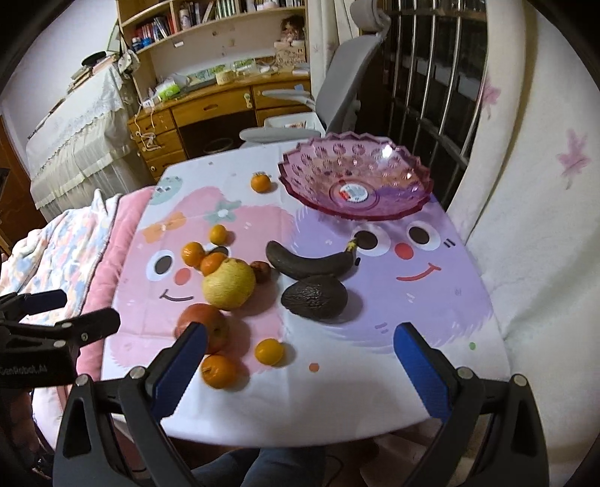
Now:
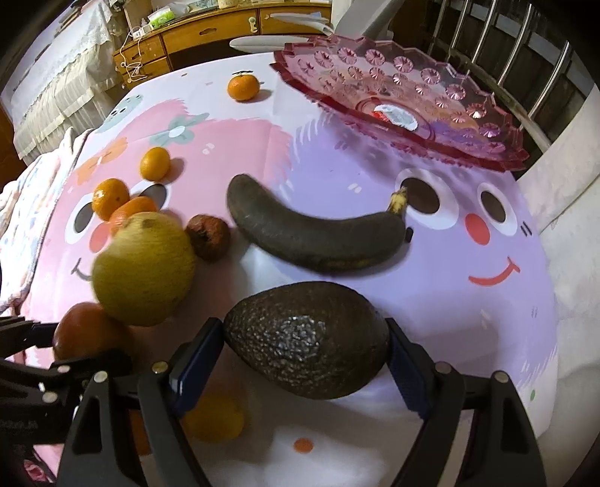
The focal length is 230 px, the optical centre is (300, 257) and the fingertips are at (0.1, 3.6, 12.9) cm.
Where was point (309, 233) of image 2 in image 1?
[307, 264]
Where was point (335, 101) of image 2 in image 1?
[312, 203]
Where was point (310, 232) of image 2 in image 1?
[308, 264]
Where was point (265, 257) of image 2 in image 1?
[287, 278]
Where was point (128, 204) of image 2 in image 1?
[211, 256]
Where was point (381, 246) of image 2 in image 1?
[341, 266]
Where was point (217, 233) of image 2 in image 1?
[266, 268]
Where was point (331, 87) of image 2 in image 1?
[313, 180]
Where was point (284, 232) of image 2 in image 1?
[296, 265]
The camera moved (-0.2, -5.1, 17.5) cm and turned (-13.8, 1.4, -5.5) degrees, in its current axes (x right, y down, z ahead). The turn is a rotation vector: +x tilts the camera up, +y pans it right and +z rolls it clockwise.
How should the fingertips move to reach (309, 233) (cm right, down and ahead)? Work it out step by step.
Match in image 1: (307, 264)
Lens distortion: small
With the camera's turn undone = (307, 264) rotated by (13.8, -1.4, 5.5) degrees = (303, 208)
Disparity in y = 208 - 233 = -25 px
Pixels from centre = 208 - 257 = -49 px
Depth = (focal length * move down - pixels from centre * move ahead) / disparity = (230 * (-5.1) - (-49) * 17.5) / (-25) = (-1173 - (-857.5)) / (-25) = -315.5 / (-25) = 12.6 cm
Right of the camera = (x - centre x) * depth / focal length = (309 - 300) * 12.6 / 230 = 0.5 cm
Down from the camera = (y - centre y) * depth / focal length = (233 - 257) * 12.6 / 230 = -1.3 cm
Offset = (right, down, depth) - fingertips = (0.5, -1.3, 12.6) - (0.1, 3.6, 12.9) = (0.4, -4.9, -0.3) cm
Would closing now pinch that exact spot? no
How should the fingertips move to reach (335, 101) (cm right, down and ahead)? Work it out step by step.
Match in image 1: (312, 203)
Lens distortion: too large to triangulate
Depth: about 12.2 cm
Right of the camera: about 2.3 cm
Down from the camera: about -10.1 cm
Offset = (right, down, depth) - fingertips = (2.3, -10.1, 12.2) - (0.1, 3.6, 12.9) = (2.2, -13.7, -0.7) cm
Would closing now pinch that exact spot? no
